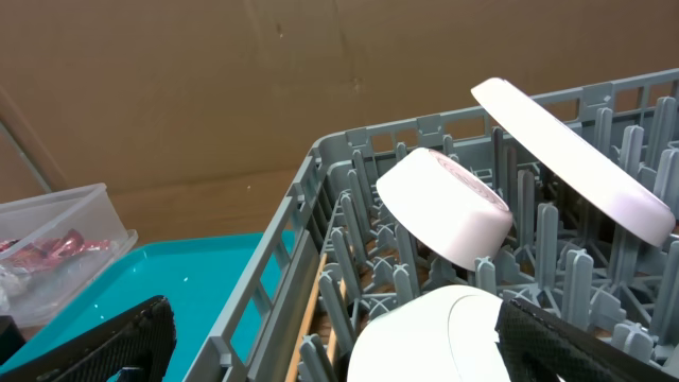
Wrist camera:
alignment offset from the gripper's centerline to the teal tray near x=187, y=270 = left 19.8cm, then down 21.2cm
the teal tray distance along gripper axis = 29.3cm
